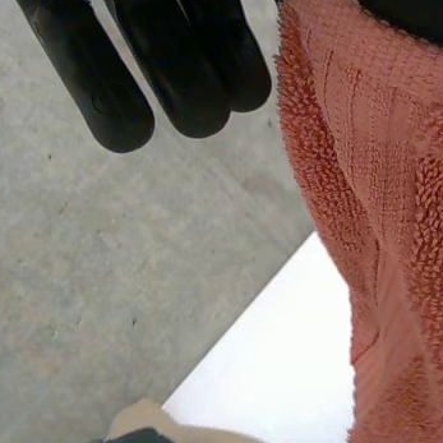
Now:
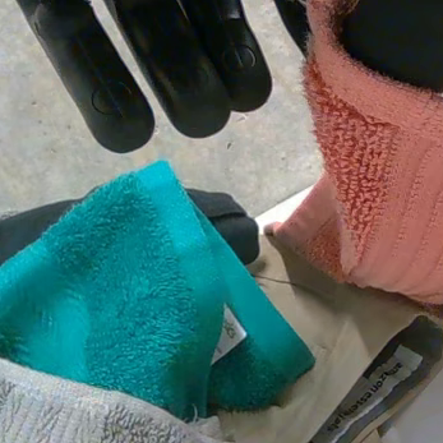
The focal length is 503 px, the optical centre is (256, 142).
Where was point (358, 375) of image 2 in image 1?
out of view
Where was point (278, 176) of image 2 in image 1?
[191, 335]
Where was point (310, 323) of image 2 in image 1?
out of view
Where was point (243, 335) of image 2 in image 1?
out of view
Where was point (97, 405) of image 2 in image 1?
out of view
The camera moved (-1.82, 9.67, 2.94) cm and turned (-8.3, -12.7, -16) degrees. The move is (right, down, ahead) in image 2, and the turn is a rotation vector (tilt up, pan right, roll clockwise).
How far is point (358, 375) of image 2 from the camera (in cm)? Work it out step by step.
Match in image 1: out of view, so can't triangulate
Estimated depth ≈ 24.2 cm
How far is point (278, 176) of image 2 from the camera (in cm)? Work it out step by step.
Match in image 1: (191, 335)
Lens distortion: small
With the camera's turn undone = (191, 335) rotated by (8.3, 12.7, 16) degrees = (264, 245)
Parallax in y = 245 - 176 = 69 px
Pixels from centre = 245 - 142 = 103 px
Depth = (focal length × move down - pixels from centre × move ahead) / parallax = (503 × 9.67 - 103 × 2.94) / 69 = (4864.01 - 302.82) / 69 = 4561.19 / 69 = 66.1 cm
